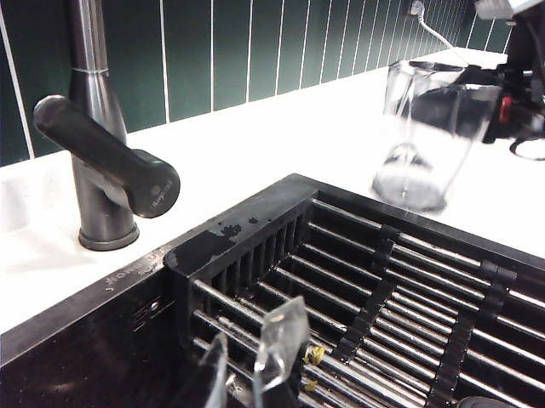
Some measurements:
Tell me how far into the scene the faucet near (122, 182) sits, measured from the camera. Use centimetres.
about 24.5 centimetres

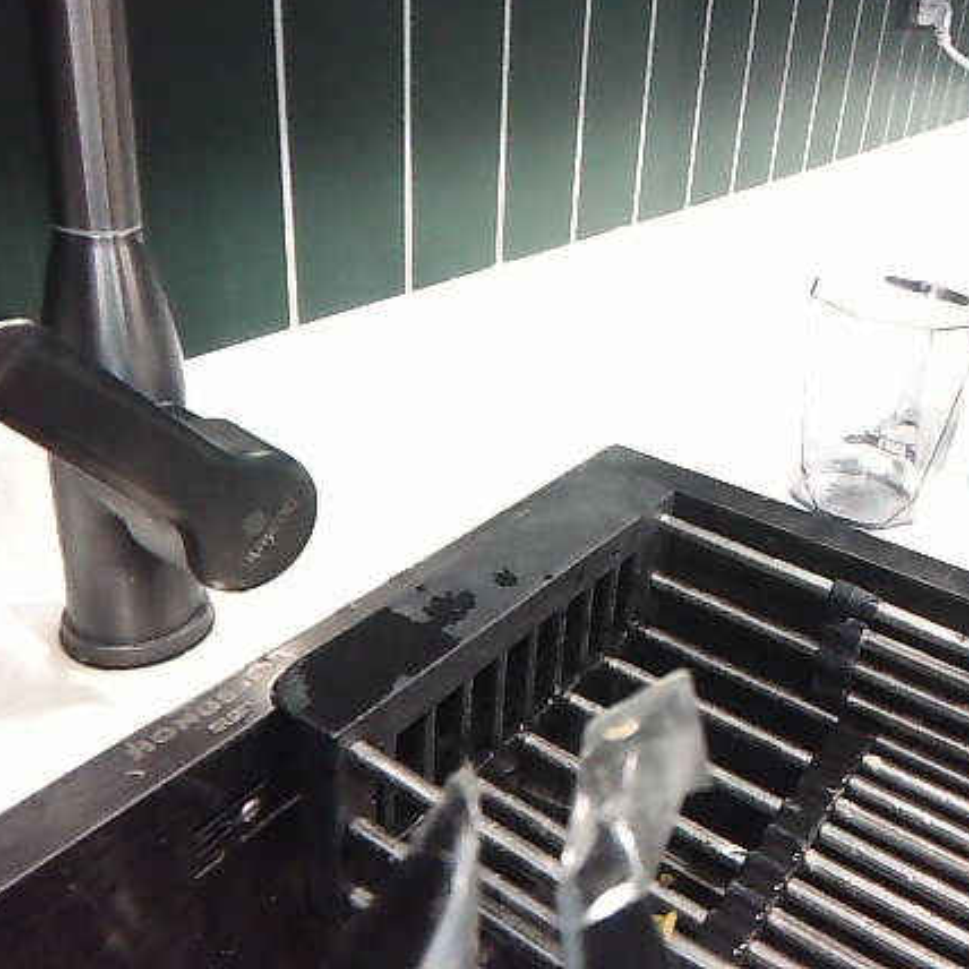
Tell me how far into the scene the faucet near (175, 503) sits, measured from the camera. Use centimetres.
about 26.7 centimetres

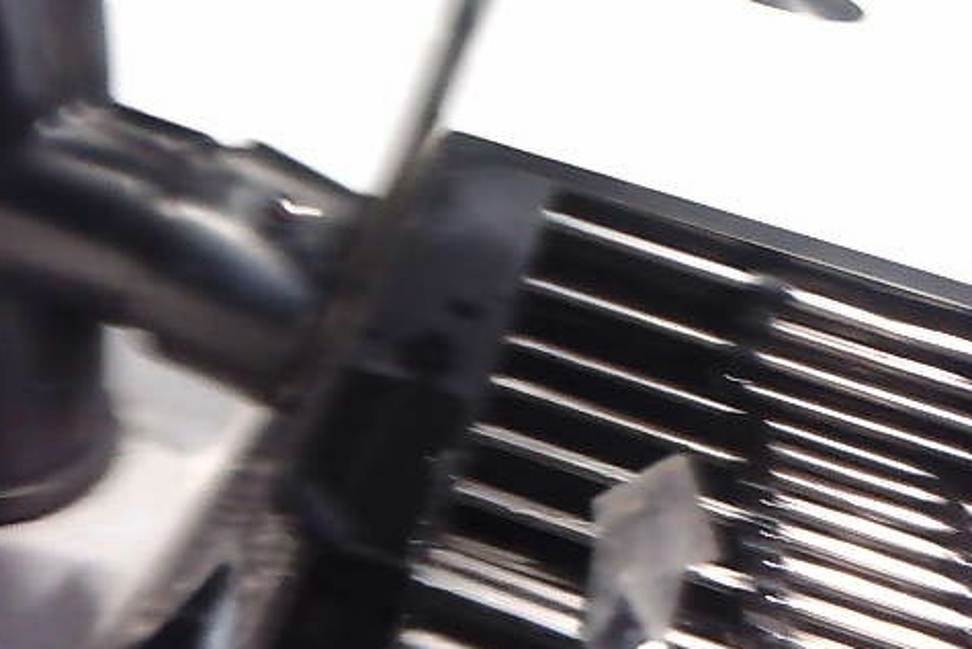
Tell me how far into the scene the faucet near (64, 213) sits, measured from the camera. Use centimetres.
about 15.5 centimetres

